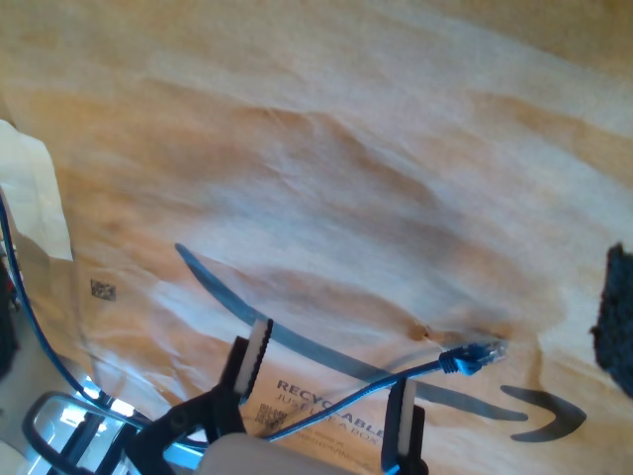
Prompt: Which is closest to the camera between the spot at pixel (37, 240) and the spot at pixel (488, 109)? Tell me briefly.
Response: The closer one is the spot at pixel (488, 109).

Prompt: Quick check: how far is the spot at pixel (180, 300) from the spot at pixel (488, 109)? Tell me briefly.
Response: Best guess: 10.6 inches.

Prompt: Find the depth of the spot at pixel (150, 19). Tell me briefly.
Response: 9.9 inches.

Prompt: The spot at pixel (352, 180) closer than the spot at pixel (180, 300)? Write 1 for yes and 0 for no.
Response: 1

Prompt: So how far away from us is the spot at pixel (583, 130) in this picture? Tell me briefly.
Response: Maybe 8.7 inches.

Prompt: More than 30 inches between the camera and the spot at pixel (151, 329)? Write 1 for yes and 0 for no.
Response: 0

